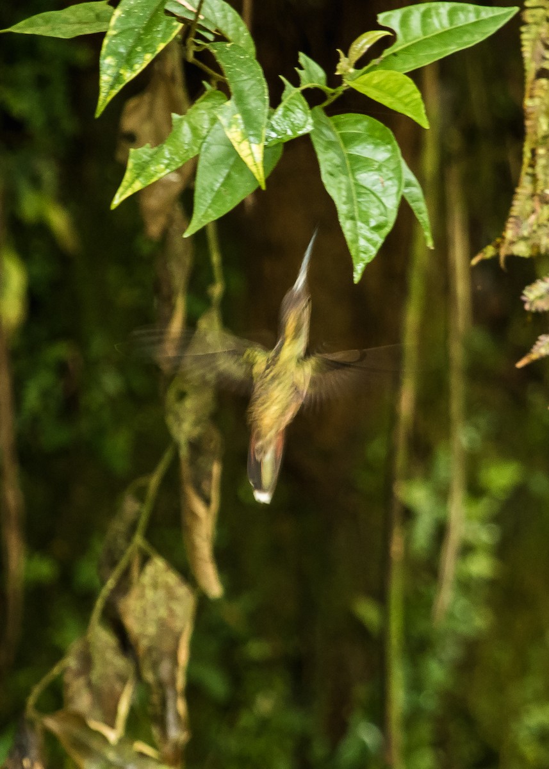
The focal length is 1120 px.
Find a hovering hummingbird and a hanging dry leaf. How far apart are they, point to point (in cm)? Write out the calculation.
Hovering hummingbird: pixel (275, 376), depth ≈ 48.9 cm
Hanging dry leaf: pixel (153, 132), depth ≈ 55.5 cm
Offset in the image plane ≈ 13.5 cm
Depth offset = 55.5 − 48.9 = 6.6 cm
Distance = √(offset in the image plane² + depth offset²) = √(13.5² + 6.6²) = 15.0 cm
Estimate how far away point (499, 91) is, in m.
0.740
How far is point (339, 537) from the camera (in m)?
0.857
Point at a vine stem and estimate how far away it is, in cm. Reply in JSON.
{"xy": [111, 580], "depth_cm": 57.8}
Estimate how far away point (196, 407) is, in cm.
58.5
